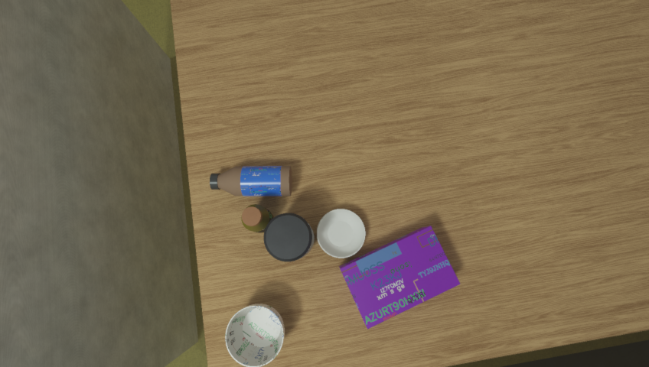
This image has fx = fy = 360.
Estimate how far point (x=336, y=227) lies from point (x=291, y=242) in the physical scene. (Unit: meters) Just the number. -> 0.132
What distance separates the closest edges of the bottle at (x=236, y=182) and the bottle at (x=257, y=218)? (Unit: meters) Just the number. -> 0.019
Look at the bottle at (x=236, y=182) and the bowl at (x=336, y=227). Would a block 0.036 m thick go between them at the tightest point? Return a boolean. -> true
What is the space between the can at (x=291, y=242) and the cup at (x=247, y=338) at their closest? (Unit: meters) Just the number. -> 0.078
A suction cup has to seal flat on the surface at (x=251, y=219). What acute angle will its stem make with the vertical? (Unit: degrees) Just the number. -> 0
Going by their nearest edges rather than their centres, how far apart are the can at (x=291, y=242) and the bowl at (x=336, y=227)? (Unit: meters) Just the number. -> 0.005
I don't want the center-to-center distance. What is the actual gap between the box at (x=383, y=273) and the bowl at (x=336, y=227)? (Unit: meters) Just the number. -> 0.009
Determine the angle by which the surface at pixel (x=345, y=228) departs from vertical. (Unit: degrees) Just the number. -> 90
